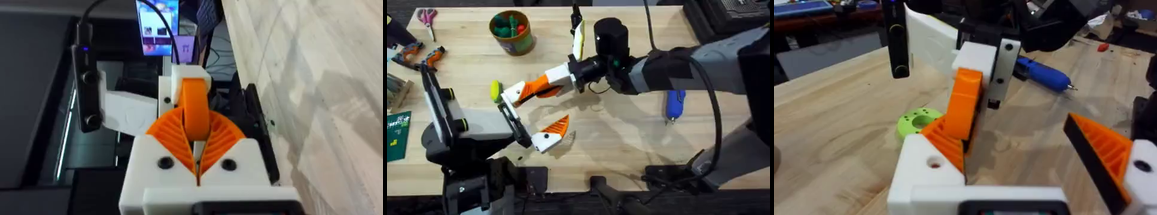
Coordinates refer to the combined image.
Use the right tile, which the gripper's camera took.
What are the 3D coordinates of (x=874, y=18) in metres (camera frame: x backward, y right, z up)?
(-1.492, -0.609, 0.628)

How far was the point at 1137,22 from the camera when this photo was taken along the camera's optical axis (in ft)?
5.314

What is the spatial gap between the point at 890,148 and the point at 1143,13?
7.001 ft

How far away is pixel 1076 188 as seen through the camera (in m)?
0.326

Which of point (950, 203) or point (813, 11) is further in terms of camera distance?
point (813, 11)

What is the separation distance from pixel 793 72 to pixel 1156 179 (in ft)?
5.426

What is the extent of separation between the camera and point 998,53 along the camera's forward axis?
21.2 cm

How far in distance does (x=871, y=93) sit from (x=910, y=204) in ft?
1.430

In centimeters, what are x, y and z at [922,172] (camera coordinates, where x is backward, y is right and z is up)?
(-14.2, -2.7, -4.1)

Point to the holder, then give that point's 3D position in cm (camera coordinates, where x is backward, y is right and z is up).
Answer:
(906, 124), at (-39.0, -10.2, -2.7)

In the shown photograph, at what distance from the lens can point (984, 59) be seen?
0.603 ft

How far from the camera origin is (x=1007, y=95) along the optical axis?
517 millimetres

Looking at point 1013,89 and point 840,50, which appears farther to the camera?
point 840,50

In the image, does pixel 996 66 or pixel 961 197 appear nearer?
pixel 961 197

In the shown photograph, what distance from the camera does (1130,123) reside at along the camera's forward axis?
1.502ft

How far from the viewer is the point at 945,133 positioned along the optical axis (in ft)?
0.465

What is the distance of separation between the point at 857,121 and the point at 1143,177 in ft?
1.400

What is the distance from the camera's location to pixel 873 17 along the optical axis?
4.842 ft
